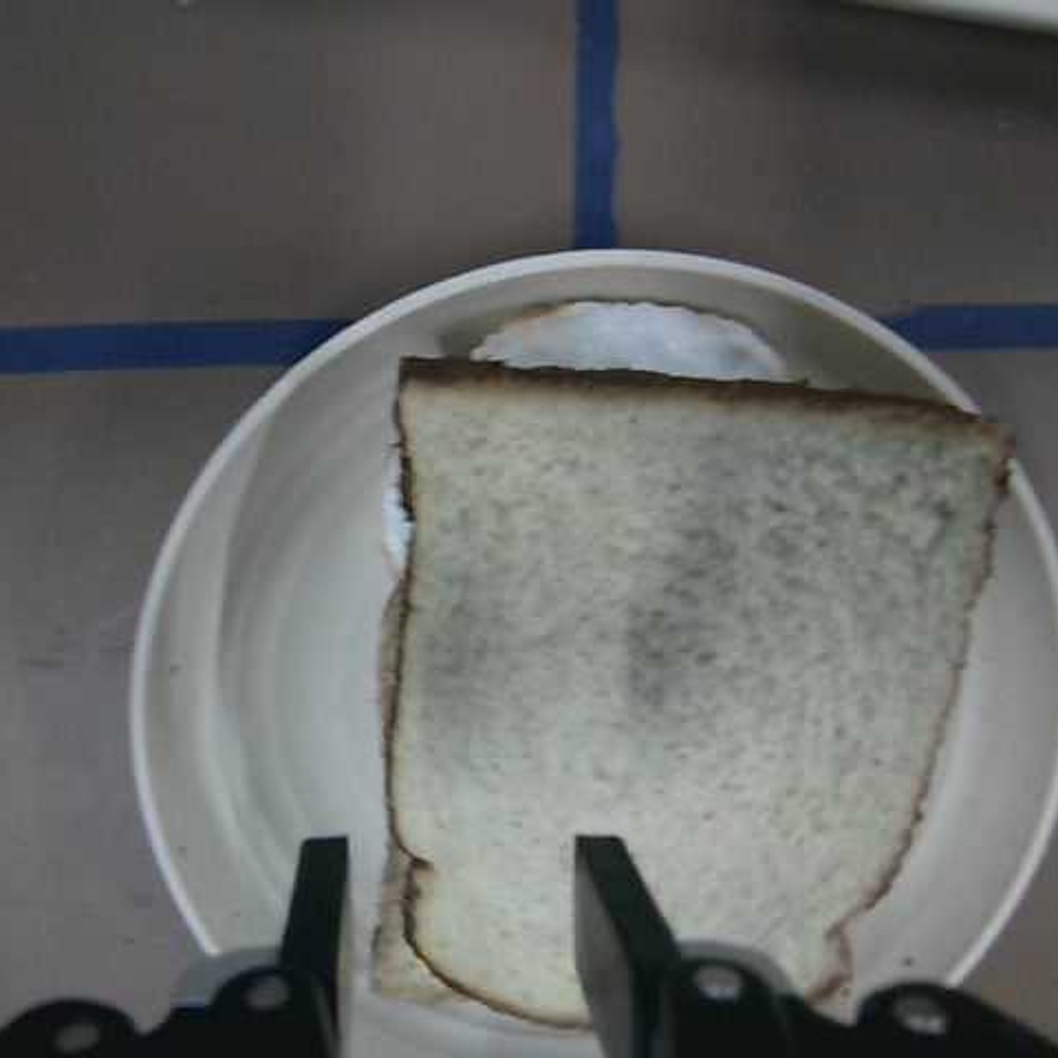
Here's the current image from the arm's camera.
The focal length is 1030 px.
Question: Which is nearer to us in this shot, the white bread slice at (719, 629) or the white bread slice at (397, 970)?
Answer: the white bread slice at (719, 629)

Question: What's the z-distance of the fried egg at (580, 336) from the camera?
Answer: around 20.3 cm

